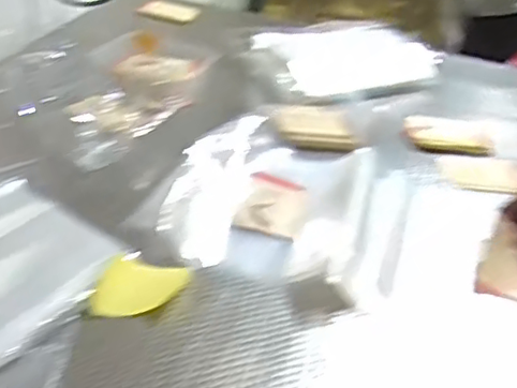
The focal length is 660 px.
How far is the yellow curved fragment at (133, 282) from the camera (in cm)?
78.8
